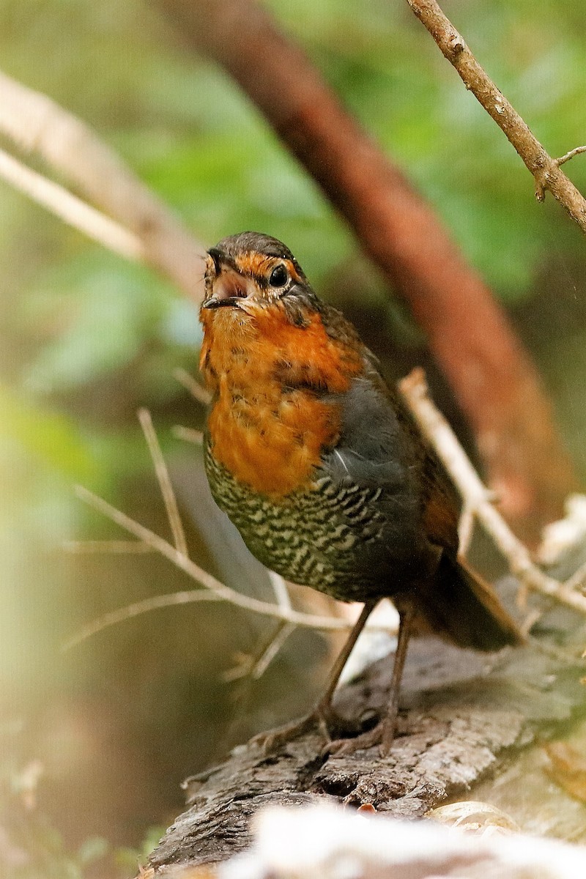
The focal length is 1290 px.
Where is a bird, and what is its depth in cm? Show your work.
Location: (329, 466)
Endpoints: (220, 242), (389, 748)
Apparent size = √((389 − 220)² + (748 − 242)²) = 533 px
True size ≈ 14.8 cm
Depth = focal length × true size / apparent size = 1290 × 14.8 / 533 = 35.8 cm
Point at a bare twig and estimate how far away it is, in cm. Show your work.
Location: (207, 577)
Endpoints: (75, 491), (387, 630)
Apparent size = √((387 − 75)² + (630 − 491)²) = 342 px
True size ≈ 12.0 cm
Depth = focal length × true size / apparent size = 1290 × 12.0 / 342 = 45.3 cm
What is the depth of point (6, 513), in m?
0.483
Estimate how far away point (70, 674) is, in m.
0.466
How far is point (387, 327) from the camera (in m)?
0.473
